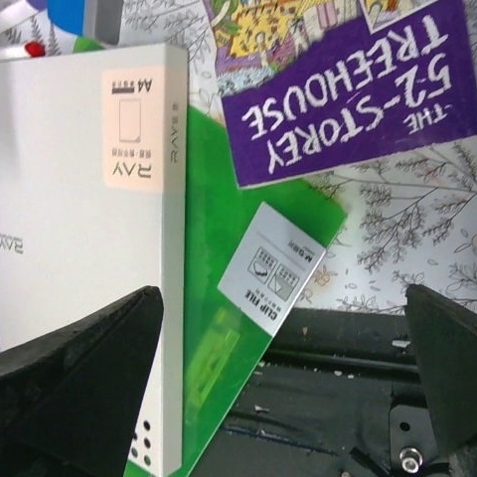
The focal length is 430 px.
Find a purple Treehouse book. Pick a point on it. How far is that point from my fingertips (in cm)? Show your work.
Where the fingertips would meet: pixel (282, 296), depth ≈ 14.9 cm
Purple Treehouse book: pixel (347, 72), depth ≈ 21.7 cm
Forward = object depth - fingertip depth = 21.7 - 14.9 = 6.8 cm
Right of the fingertips ≈ 3.2 cm
Down from the fingertips ≈ -10.5 cm
Distance = √(forward² + right² + down²) = √(6.8² + 3.2² + (-10.5)²) = 12.9 cm
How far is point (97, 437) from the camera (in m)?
0.10
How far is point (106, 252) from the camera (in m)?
0.32
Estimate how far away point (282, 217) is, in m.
0.26
